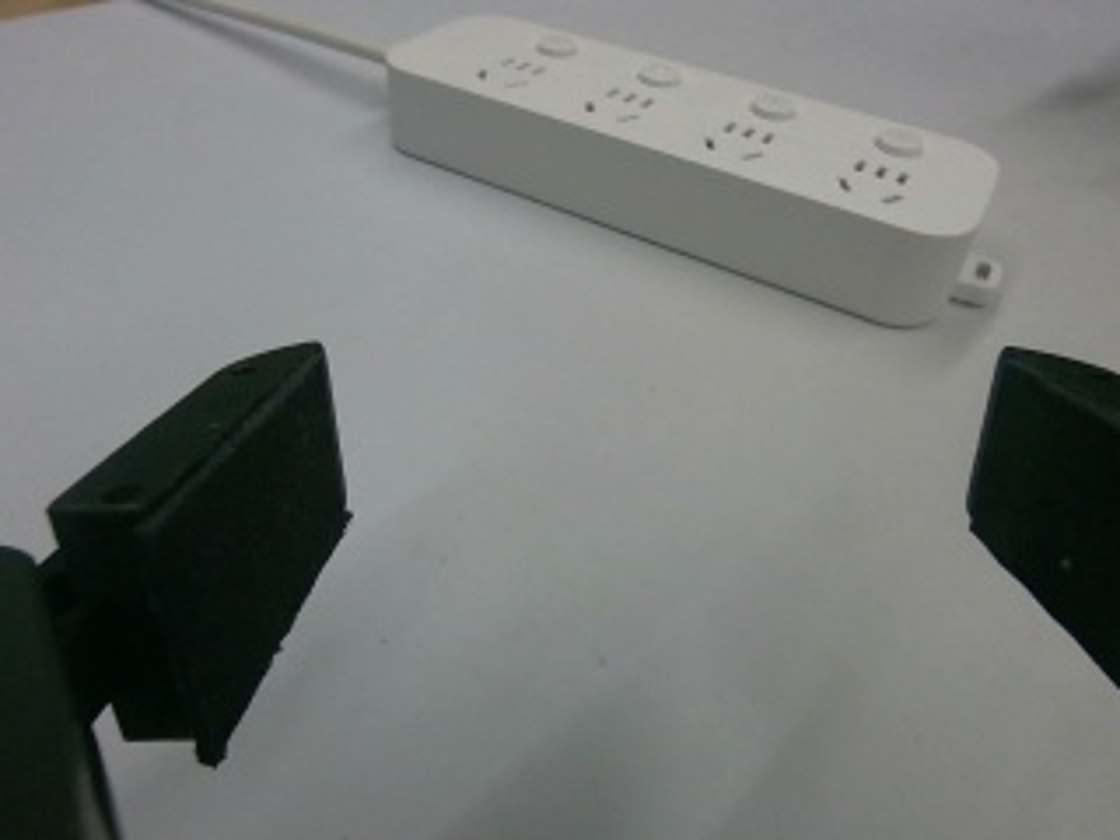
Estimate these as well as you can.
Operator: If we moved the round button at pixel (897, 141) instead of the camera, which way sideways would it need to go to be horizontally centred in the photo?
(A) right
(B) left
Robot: (B) left
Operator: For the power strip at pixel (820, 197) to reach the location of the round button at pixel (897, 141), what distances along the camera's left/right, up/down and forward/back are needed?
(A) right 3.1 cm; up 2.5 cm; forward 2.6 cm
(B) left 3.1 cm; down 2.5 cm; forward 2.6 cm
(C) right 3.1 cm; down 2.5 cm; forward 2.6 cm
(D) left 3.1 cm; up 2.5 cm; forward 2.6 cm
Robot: (A) right 3.1 cm; up 2.5 cm; forward 2.6 cm
